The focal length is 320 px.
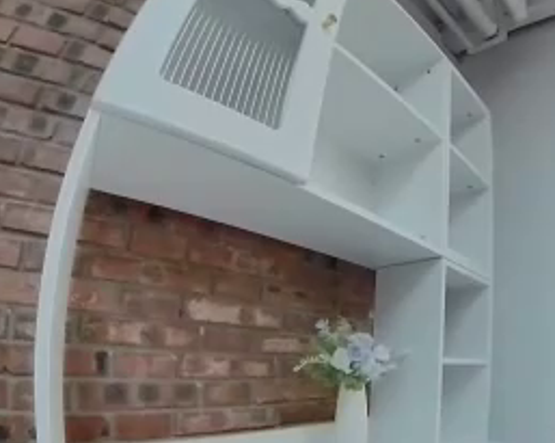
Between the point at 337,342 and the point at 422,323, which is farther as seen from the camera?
the point at 422,323

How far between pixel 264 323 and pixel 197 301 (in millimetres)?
166

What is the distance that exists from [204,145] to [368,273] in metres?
0.693

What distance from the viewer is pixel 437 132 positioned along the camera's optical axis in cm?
82.3

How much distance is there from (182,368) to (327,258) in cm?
47.5

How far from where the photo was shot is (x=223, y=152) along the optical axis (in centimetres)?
48.8

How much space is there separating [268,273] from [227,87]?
0.459 meters

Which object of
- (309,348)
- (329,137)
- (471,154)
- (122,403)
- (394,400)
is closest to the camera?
(122,403)

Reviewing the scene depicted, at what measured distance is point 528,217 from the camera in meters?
1.067

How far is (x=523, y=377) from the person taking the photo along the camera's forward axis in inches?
32.85

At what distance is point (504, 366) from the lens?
91.5 centimetres

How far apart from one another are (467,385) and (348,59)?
3.004ft

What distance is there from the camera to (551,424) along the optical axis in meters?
0.675

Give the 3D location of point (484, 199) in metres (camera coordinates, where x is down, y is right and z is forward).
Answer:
(-0.112, 0.654, 0.960)

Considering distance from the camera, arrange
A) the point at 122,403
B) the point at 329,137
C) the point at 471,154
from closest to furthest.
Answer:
1. the point at 122,403
2. the point at 329,137
3. the point at 471,154

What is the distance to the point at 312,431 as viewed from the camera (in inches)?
26.42

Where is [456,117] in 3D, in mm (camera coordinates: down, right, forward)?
(-424, 614, 1132)

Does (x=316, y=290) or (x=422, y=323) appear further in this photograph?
(x=316, y=290)

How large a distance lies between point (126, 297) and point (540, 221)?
4.391ft

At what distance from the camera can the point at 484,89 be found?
150.8 centimetres

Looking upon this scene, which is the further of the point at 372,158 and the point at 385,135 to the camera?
the point at 372,158

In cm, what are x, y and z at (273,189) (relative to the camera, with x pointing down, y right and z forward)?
(-5.2, -0.7, 56.7)

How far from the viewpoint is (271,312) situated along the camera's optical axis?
2.656ft
